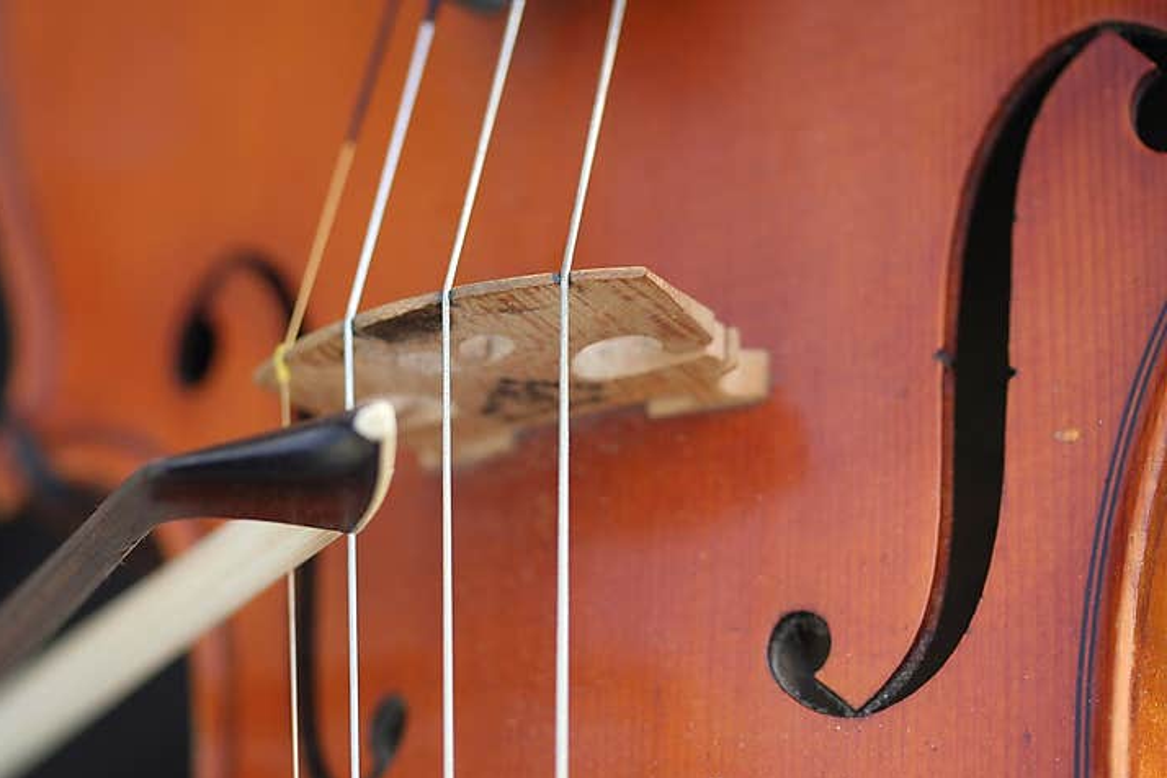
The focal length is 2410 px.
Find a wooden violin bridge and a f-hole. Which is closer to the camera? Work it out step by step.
Wooden violin bridge: pixel (523, 357), depth ≈ 19.5 cm
F-hole: pixel (306, 574), depth ≈ 22.9 cm
Comparison: 19.5 < 22.9
Closer to the camera: wooden violin bridge
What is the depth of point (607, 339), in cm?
19.1
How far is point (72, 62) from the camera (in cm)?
27.4
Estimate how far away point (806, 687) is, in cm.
18.7
